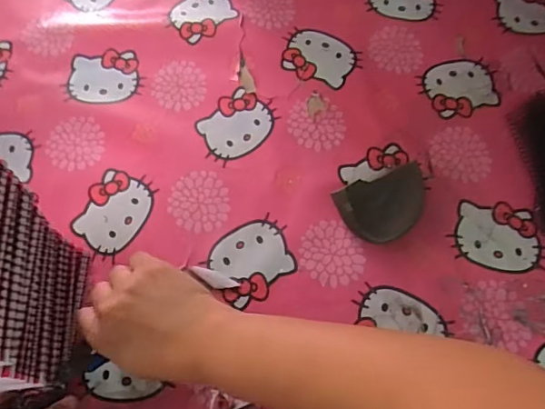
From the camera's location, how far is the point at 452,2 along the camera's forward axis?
0.614 meters

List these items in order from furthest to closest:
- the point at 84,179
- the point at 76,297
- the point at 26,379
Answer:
the point at 84,179
the point at 76,297
the point at 26,379

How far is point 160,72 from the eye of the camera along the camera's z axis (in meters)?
0.585

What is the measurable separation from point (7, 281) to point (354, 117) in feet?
1.220

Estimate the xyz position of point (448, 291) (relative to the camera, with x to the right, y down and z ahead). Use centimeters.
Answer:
(16.5, 8.2, 47.8)

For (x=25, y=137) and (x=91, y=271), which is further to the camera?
(x=25, y=137)

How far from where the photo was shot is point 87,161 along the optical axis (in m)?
0.538

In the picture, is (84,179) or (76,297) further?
(84,179)

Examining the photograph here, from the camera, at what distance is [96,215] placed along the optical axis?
1.681 ft

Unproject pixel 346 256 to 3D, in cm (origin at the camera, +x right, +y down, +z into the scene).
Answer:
(7.2, 5.1, 49.6)

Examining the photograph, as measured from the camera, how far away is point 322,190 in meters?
0.524

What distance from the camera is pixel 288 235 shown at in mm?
505

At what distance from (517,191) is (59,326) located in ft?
1.493

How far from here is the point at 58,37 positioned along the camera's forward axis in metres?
0.599

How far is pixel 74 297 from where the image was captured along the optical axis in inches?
18.66

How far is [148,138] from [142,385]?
0.253 meters

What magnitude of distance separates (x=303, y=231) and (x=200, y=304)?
0.534ft

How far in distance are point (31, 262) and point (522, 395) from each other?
1.125 feet

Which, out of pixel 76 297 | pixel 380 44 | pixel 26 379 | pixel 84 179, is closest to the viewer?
pixel 26 379

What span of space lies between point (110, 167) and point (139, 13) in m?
0.210

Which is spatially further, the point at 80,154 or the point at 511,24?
the point at 511,24

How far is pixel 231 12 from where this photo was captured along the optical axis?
0.615 metres

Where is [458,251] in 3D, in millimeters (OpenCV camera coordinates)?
(182, 46, 496)
